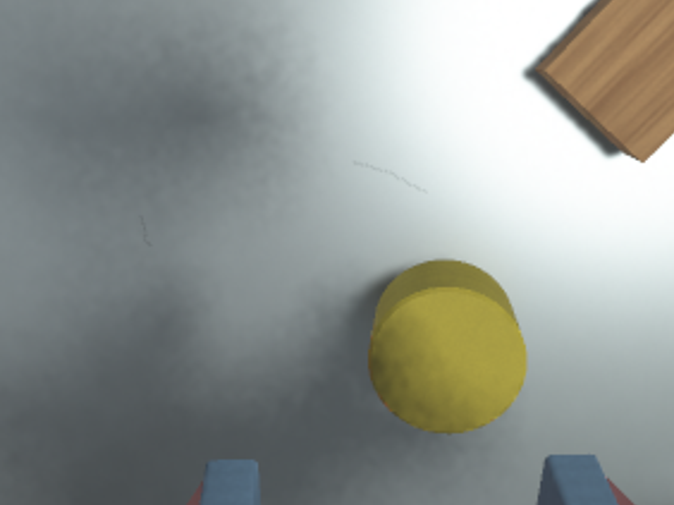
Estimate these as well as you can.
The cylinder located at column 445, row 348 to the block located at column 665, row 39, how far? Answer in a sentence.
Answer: As the crow flies, the cylinder located at column 445, row 348 to the block located at column 665, row 39 is 8.7 cm.
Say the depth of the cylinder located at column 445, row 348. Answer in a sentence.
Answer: Seen from the camera, the cylinder located at column 445, row 348 lies at a depth of 18.9 cm.
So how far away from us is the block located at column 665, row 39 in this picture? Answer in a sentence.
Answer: In this image, the depth of the block located at column 665, row 39 is roughly 17.9 cm.
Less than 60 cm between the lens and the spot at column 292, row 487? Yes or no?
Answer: Yes.
